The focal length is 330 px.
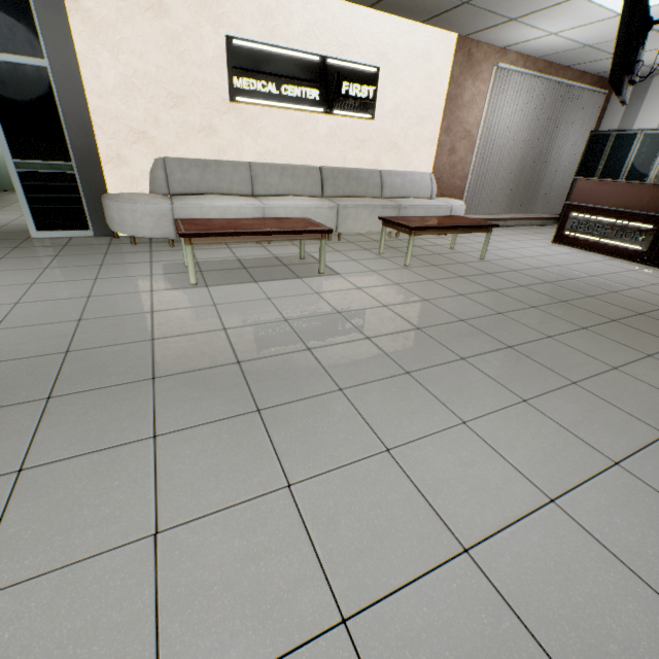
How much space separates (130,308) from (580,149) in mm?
10487

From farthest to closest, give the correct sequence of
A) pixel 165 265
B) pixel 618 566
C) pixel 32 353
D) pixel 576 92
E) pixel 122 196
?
pixel 576 92 → pixel 122 196 → pixel 165 265 → pixel 32 353 → pixel 618 566

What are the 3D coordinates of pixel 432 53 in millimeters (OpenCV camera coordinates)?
(1808, -4831, 5758)

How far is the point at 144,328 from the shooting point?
2492mm

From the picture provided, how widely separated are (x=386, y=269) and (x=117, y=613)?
3.93 meters

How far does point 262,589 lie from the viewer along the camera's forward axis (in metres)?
1.05

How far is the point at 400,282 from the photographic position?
3.83 metres

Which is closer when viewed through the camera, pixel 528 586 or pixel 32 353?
pixel 528 586

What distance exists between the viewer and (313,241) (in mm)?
5434

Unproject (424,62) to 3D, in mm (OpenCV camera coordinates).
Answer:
(1667, -4676, 5766)

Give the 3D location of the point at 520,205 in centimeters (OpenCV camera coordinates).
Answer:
(471, -306, 813)

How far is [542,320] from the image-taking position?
10.2ft

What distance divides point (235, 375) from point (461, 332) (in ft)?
6.14

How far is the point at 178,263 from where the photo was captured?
397cm

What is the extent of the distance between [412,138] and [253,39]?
10.4 feet

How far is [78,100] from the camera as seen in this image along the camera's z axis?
13.5 feet

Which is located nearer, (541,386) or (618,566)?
(618,566)

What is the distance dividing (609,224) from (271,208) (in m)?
5.72

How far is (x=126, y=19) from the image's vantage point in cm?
401

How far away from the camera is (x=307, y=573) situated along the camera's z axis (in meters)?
1.10

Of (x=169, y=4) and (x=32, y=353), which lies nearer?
(x=32, y=353)

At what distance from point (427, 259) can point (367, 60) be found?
350 cm

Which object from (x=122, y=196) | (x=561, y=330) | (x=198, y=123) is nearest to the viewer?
(x=561, y=330)
